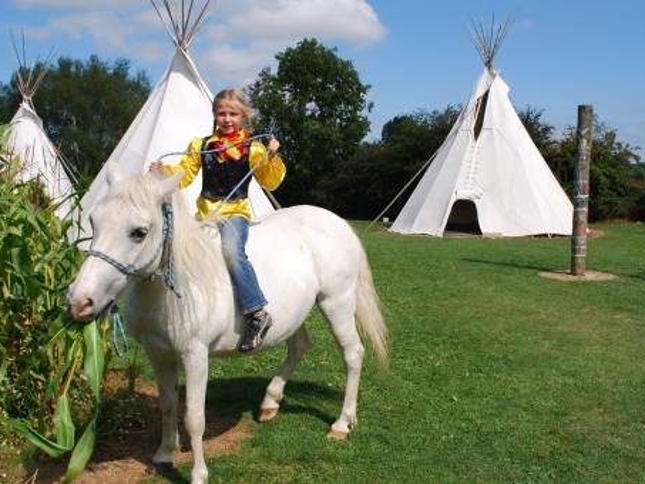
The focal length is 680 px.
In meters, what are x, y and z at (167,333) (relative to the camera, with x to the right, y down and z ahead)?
(-0.78, 0.46, 3.39)

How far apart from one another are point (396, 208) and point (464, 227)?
745 cm

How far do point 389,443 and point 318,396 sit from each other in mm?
1056

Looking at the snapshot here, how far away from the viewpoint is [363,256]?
488 centimetres

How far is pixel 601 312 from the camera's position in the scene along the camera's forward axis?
8296 millimetres

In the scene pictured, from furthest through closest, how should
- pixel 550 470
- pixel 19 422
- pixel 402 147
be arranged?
pixel 402 147 → pixel 550 470 → pixel 19 422

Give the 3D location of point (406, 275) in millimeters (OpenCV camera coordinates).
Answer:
(1340, 533, 10761)

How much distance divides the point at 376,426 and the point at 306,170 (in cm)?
2973

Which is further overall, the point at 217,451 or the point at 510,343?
the point at 510,343

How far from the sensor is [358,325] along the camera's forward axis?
5.13 metres

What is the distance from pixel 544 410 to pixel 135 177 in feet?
11.6

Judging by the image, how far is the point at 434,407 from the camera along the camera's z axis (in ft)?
16.5

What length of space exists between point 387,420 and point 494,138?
14.6 meters

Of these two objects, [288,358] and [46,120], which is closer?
[288,358]

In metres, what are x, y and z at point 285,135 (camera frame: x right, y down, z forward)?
(-1.95, -5.59, 35.61)

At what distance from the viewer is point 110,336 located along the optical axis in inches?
172

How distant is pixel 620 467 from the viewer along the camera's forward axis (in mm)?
4050

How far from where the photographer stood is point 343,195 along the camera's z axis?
28.9m

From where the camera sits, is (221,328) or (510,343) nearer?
(221,328)

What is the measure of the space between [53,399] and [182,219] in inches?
61.5

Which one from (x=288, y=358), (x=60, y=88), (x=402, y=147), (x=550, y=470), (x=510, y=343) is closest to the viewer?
(x=550, y=470)

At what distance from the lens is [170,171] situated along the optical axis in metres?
3.72

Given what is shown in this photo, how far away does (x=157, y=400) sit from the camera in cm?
509
